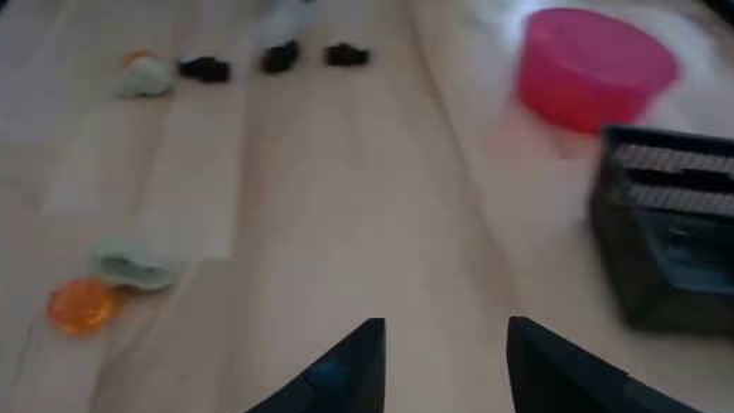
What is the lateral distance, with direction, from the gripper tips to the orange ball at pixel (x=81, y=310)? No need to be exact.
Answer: 6 inches to the left
